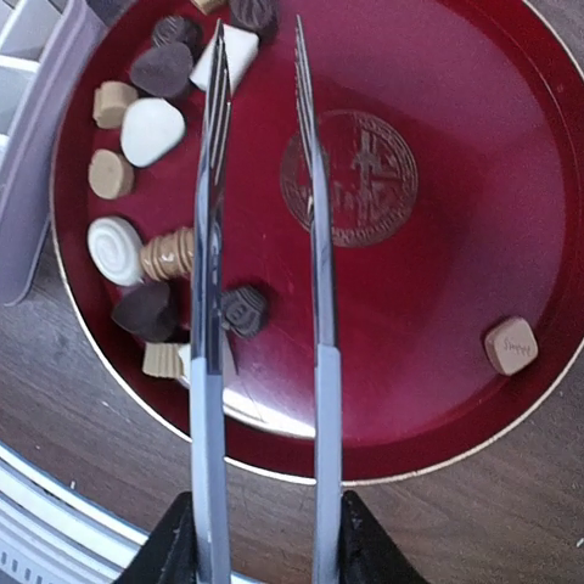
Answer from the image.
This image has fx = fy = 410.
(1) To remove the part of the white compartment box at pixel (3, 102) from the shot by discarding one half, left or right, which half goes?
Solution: left
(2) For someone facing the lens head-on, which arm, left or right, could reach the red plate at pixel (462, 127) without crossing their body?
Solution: left
